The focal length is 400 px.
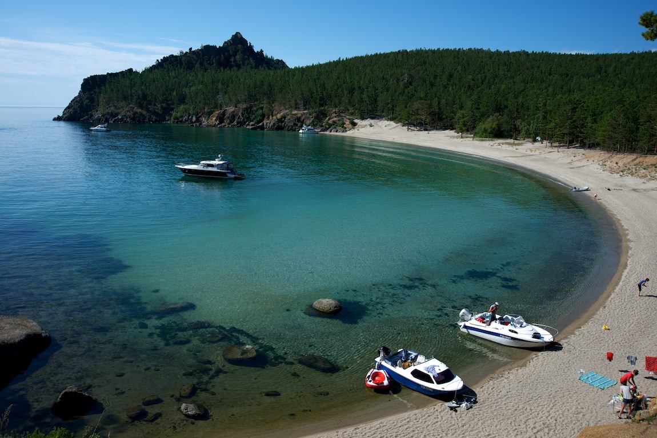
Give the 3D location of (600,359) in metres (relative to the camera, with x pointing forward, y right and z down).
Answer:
(21.67, 14.74, 7.62)

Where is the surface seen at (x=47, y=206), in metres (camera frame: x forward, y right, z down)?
(51.41, -36.13, -1.65)

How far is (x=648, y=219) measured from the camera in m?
48.8

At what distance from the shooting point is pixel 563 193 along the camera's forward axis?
67.1 meters

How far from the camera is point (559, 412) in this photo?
17.7 m

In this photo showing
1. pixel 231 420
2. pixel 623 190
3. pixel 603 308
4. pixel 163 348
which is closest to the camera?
pixel 231 420

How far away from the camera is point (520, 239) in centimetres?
4350

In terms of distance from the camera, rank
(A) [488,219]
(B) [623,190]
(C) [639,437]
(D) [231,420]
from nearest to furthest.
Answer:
(C) [639,437] → (D) [231,420] → (A) [488,219] → (B) [623,190]

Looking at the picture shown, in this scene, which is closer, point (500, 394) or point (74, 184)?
point (500, 394)

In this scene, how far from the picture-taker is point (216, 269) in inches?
1323

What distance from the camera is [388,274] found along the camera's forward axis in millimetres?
33688

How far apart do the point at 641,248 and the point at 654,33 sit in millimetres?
23486

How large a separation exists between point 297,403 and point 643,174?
7915 cm

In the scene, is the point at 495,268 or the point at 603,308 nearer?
the point at 603,308

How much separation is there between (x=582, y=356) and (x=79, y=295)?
3220 centimetres

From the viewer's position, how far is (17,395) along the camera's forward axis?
1830cm

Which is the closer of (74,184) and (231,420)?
(231,420)

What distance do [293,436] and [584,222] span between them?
157 ft

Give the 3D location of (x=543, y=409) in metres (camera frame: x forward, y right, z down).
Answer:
(17.97, 9.65, 8.58)

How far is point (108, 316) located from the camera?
2564cm

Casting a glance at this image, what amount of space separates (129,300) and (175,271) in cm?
540

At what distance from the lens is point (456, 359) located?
73.9ft

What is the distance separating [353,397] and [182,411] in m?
7.77
